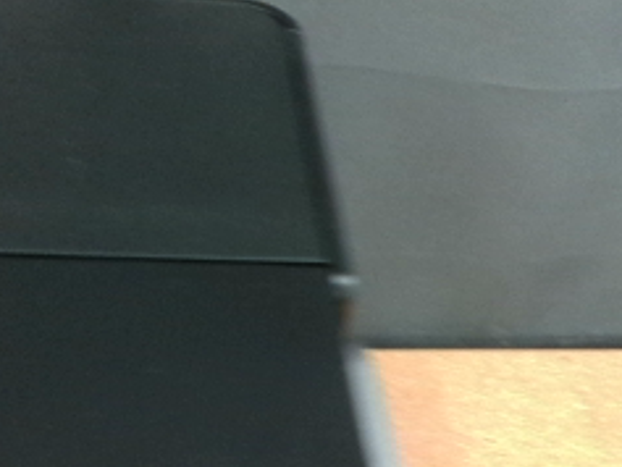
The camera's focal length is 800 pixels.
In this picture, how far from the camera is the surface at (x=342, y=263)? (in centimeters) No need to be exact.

19 centimetres

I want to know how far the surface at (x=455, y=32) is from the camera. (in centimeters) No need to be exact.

46 centimetres

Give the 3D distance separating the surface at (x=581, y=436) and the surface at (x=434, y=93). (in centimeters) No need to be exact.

25 centimetres

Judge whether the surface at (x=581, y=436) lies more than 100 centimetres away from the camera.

no

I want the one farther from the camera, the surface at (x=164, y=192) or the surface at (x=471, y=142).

the surface at (x=471, y=142)

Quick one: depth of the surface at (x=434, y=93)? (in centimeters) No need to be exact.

48 centimetres

